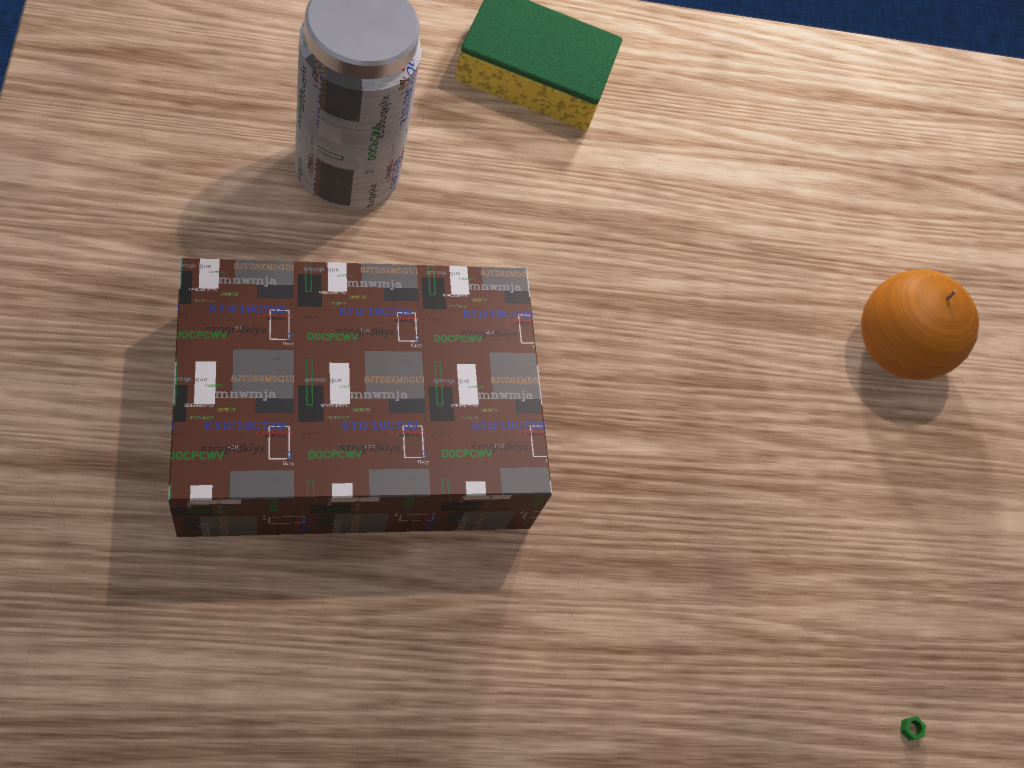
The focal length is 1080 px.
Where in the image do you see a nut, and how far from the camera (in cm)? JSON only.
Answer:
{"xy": [918, 726], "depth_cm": 67.7}

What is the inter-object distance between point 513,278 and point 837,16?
6.400 feet

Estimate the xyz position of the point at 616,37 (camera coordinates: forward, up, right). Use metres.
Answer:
(0.842, 0.269, 0.081)

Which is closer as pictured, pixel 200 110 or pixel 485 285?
pixel 485 285

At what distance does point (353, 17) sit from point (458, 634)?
14.79 inches

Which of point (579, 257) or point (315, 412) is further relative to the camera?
point (579, 257)

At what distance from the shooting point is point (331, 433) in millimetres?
621

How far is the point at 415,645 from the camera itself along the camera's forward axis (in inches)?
25.23

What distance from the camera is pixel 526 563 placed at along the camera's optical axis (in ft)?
2.22

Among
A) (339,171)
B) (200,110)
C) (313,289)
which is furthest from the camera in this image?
(200,110)

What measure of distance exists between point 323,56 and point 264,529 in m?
0.28

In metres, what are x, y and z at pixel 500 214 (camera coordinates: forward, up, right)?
(0.792, 0.124, -0.008)

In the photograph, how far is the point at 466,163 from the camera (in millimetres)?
806

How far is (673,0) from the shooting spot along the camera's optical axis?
89.69 inches

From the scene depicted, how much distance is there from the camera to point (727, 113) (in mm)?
881

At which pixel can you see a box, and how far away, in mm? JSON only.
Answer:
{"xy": [354, 399], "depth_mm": 633}

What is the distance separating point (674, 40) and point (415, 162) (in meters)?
0.27

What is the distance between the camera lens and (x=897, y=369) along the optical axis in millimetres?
764

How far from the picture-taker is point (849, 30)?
2.34m
